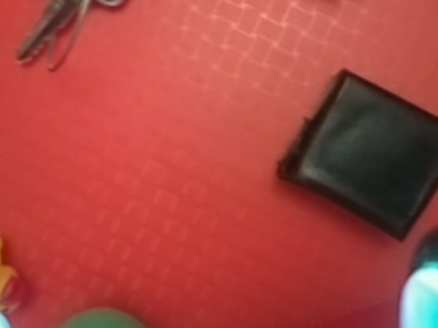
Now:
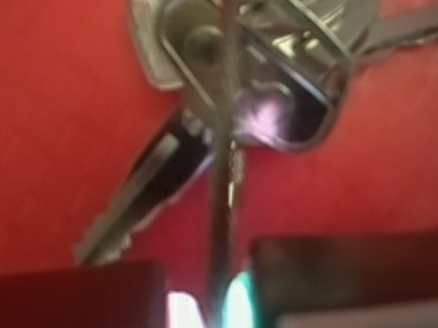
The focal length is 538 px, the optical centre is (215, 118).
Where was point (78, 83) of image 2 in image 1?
out of view
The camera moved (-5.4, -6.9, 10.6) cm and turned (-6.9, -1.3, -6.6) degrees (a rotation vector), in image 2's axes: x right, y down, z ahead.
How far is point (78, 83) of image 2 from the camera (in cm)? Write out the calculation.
In image 1: out of view, so can't triangulate
Estimated depth ≈ 9.8 cm
